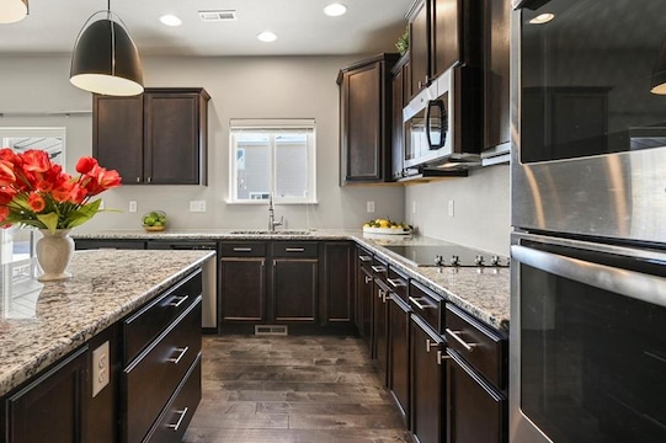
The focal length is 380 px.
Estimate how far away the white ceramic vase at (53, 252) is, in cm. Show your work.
Edge pixels: (56, 230), (55, 281)
True span ≈ 18.9 cm
Span in the image = √((56 − 55)² + (281 − 230)²) = 51 px
Distance = focal length × true span / span in the image = 380 × 18.9 / 51 = 140.8 cm
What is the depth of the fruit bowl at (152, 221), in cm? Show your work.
Edge pixels: (141, 221), (167, 221)
True span ≈ 27.0 cm
Span in the image = 167 − 141 = 26 px
Distance = focal length × true span / span in the image = 380 × 27.0 / 26 = 394.6 cm
